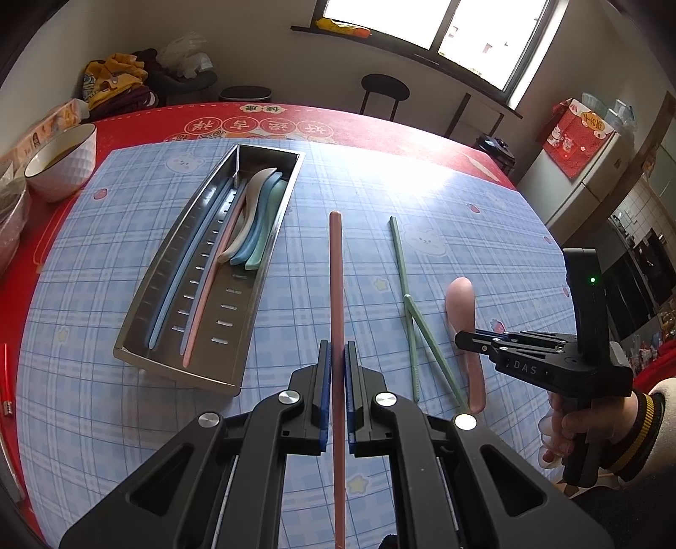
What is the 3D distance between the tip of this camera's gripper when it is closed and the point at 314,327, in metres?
0.091

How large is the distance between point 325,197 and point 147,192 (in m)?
0.239

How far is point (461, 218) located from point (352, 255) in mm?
234

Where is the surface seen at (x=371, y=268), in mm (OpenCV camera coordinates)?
(37, -13, 273)

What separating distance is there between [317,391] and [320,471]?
12.7 cm

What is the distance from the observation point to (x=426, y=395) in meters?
0.207

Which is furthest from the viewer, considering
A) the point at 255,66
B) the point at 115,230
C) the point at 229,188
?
the point at 255,66

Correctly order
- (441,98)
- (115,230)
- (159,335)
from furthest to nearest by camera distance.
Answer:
(441,98) > (115,230) > (159,335)

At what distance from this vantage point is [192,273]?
0.710 feet

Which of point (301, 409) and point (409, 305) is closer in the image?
point (301, 409)

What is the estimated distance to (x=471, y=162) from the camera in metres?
0.583

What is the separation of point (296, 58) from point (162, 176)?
1049 mm

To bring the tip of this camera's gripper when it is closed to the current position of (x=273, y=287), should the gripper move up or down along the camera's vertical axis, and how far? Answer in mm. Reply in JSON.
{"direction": "up", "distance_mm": 29}

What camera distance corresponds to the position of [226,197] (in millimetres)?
281

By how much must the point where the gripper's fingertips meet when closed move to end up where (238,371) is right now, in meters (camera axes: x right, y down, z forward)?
(-0.060, 0.021, 0.016)

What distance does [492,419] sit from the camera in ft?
0.669

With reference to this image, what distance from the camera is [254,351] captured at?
7.64 inches

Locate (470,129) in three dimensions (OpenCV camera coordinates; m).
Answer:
(0.868, -0.981, 1.313)

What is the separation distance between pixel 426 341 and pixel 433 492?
0.213m

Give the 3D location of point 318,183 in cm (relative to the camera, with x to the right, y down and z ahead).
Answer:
(-2.4, -13.3, 33.7)

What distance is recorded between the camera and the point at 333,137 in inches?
17.14

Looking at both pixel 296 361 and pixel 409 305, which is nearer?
pixel 296 361

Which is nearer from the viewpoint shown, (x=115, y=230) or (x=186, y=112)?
(x=115, y=230)

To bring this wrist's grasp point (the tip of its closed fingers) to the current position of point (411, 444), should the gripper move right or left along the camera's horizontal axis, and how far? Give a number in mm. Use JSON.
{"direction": "right", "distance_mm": 19}

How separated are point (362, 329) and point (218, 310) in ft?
0.418

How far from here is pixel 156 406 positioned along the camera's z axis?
14.5 centimetres

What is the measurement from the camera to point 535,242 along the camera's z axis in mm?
440
